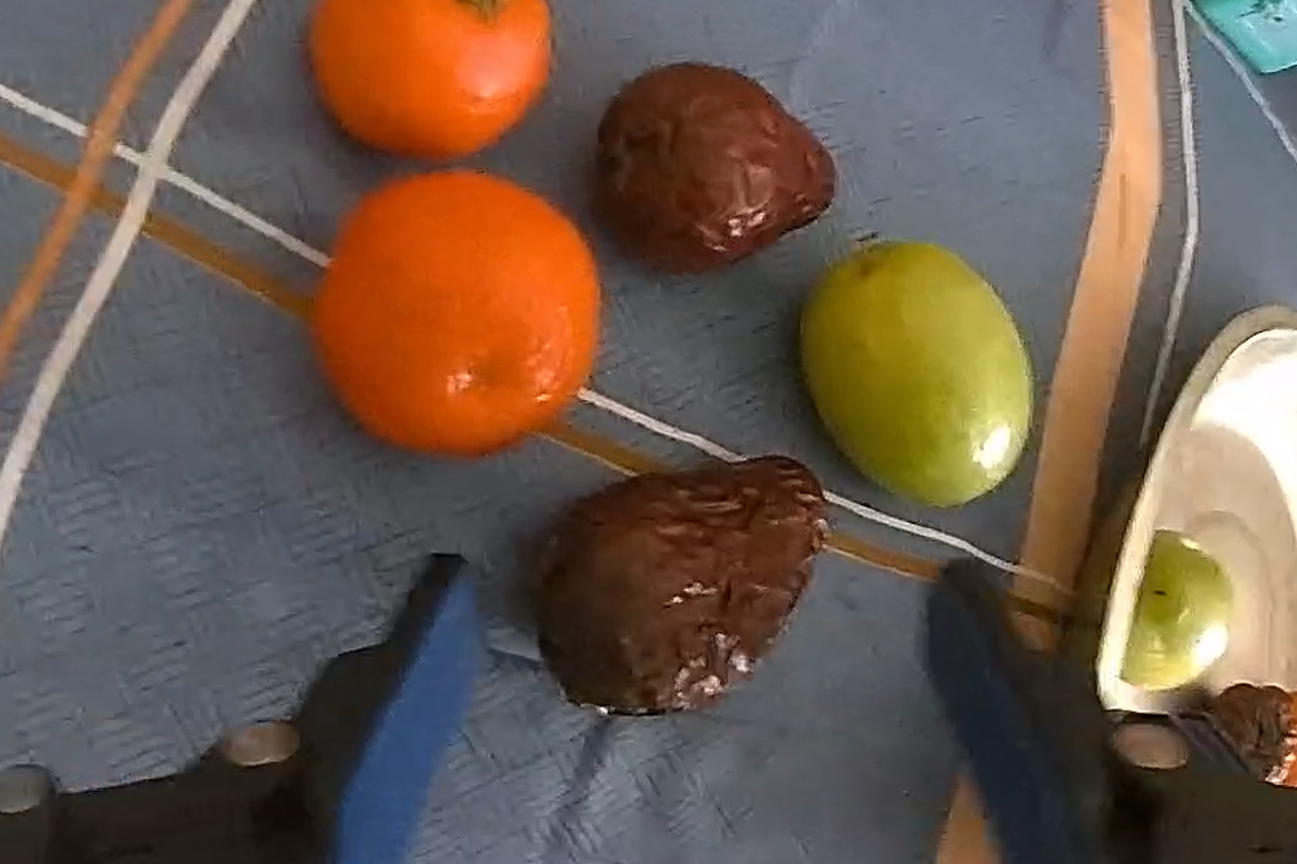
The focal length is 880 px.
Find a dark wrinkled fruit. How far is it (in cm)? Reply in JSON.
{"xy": [671, 579], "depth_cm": 11.6}
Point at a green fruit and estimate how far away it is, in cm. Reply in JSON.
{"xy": [919, 378], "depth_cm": 14.2}
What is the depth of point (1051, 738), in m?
0.08
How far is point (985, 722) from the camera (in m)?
0.09
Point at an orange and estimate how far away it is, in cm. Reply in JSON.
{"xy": [455, 306], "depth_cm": 10.5}
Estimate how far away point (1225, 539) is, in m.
0.24
